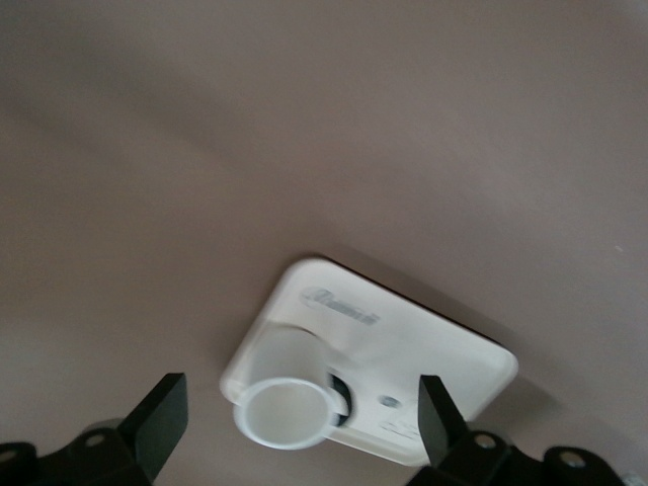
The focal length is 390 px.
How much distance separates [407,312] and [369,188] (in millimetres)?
149

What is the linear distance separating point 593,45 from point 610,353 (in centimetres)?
36.2

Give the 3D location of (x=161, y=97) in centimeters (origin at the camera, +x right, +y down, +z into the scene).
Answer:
(-14.1, -12.8, 33.3)

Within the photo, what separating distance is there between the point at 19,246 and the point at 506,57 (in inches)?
19.10

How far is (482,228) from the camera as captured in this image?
400mm

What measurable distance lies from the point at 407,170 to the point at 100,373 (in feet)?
1.344

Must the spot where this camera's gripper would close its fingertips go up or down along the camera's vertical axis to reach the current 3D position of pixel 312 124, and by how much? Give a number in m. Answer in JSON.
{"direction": "up", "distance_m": 0.172}

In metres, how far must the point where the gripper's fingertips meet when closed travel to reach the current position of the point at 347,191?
0.244

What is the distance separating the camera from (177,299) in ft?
1.364

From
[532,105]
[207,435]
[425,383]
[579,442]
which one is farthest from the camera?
[579,442]

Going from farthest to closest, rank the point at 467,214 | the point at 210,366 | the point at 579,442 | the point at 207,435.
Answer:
1. the point at 579,442
2. the point at 207,435
3. the point at 210,366
4. the point at 467,214

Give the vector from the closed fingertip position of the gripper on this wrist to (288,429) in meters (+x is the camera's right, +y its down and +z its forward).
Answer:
(-0.030, 0.128, 0.243)

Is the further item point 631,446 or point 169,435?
point 631,446

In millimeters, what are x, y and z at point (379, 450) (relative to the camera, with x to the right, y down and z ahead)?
(70, 273, 526)

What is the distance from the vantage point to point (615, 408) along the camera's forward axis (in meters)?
0.524

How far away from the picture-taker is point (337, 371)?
46.8 centimetres

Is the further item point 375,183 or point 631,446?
point 631,446

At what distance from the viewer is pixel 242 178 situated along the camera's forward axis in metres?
0.366

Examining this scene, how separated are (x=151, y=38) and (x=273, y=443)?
0.386m

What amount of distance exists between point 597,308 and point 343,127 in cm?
36.3

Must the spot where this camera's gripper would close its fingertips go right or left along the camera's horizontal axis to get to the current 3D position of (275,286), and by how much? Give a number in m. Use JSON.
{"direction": "left", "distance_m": 0.044}

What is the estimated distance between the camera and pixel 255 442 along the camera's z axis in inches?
20.23

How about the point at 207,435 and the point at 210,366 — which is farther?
the point at 207,435

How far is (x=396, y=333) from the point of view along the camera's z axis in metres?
0.447

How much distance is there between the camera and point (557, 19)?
323 millimetres

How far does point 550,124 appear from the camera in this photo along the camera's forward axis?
1.179 feet

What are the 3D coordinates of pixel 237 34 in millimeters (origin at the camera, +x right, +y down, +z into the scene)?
(-73, -172, 316)
